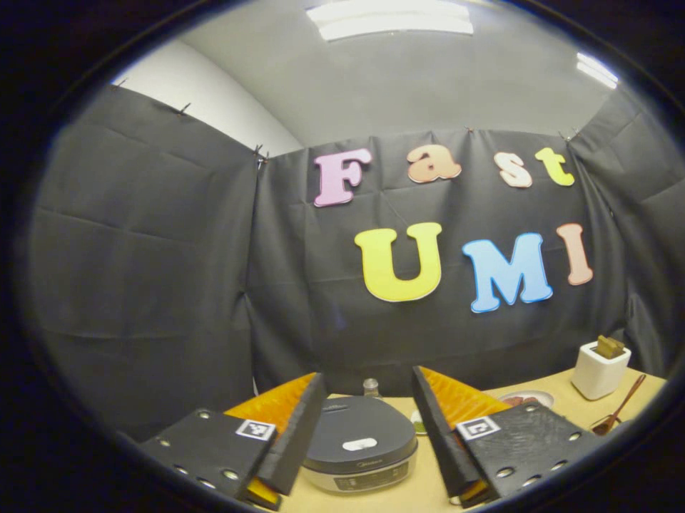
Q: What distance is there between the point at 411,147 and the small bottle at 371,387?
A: 121.8 cm
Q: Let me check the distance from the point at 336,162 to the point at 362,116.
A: 186.2 cm
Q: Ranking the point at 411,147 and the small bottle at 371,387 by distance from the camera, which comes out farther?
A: The point at 411,147
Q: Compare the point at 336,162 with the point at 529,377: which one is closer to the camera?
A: The point at 529,377
